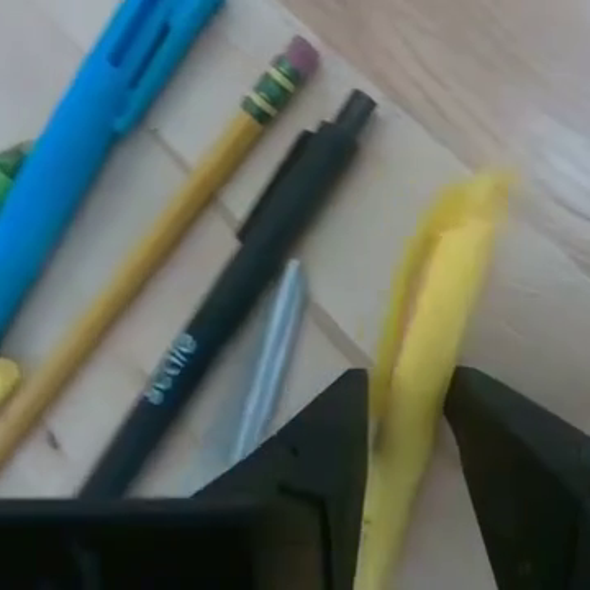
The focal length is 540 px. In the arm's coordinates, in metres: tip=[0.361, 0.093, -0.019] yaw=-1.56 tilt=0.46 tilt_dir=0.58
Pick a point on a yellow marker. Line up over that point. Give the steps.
Yellow marker: pixel (425, 354)
Going straight down, the gripper lands at: (414, 388)
Gap right in the image ≈ 0.003 m
Gap up in the image ≈ 0.008 m
Image right, in the arm's axes = (cos(yaw), sin(yaw)) = (cos(-1.56), sin(-1.56)) = (0.011, -1.000)
Image up, in the arm's axes = (-sin(yaw), cos(yaw)) = (1.000, 0.011)
Move = gap right × image right + gap up × image up = 0.003 × (0.011, -1.000) + 0.008 × (1.000, 0.011) = (0.008, -0.003) m
Target = tip + move = (0.361, 0.093) + (0.008, -0.003) = (0.369, 0.090) m
Distance to move = √(0.008² + (-0.003)²) = 0.009 m
Lined up before the move (within 0.02 m)? 0.009 < 0.02, so yes
